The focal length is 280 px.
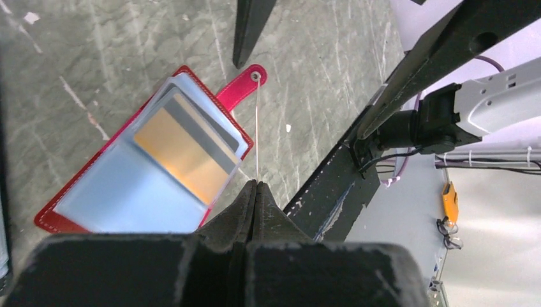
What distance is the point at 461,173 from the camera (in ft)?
2.672

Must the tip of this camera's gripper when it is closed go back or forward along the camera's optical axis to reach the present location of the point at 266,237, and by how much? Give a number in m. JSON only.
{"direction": "back", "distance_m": 0.072}

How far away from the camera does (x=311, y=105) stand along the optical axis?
1.209 feet

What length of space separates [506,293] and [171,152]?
1.210 metres

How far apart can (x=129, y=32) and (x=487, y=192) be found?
1.011 metres

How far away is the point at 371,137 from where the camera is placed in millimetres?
459

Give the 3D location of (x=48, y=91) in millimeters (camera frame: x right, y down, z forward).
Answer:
(-145, -42, 178)

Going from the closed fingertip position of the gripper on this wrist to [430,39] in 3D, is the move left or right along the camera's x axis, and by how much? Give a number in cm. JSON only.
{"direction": "right", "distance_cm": 8.5}

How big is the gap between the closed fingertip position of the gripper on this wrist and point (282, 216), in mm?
54

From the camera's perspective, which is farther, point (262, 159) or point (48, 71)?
point (262, 159)

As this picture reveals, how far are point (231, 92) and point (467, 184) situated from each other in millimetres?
867

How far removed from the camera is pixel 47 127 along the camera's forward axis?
177 millimetres

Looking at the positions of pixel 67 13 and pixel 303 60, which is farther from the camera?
pixel 303 60

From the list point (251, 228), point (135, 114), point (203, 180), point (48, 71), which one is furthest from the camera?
point (203, 180)

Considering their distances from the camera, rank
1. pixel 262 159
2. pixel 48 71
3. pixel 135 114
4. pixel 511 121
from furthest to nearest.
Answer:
pixel 511 121 > pixel 262 159 > pixel 135 114 > pixel 48 71

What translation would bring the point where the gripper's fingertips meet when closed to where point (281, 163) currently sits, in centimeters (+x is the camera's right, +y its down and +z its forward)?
(1.9, -0.8, 17.6)

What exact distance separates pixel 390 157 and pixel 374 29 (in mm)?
240

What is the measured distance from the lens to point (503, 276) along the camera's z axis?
0.905 metres

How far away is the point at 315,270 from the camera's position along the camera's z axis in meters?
0.031

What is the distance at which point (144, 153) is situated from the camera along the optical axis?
0.684 ft

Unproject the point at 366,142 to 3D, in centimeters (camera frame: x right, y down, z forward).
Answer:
(15.9, -2.0, 45.1)

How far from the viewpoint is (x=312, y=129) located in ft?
1.210

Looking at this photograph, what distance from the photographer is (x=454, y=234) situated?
2.500 ft

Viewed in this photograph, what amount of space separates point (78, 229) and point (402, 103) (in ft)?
0.707

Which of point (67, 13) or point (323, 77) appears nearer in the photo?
point (67, 13)

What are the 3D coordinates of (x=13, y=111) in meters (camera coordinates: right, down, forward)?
(-0.156, -0.027, 0.166)

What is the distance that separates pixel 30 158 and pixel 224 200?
0.492 feet
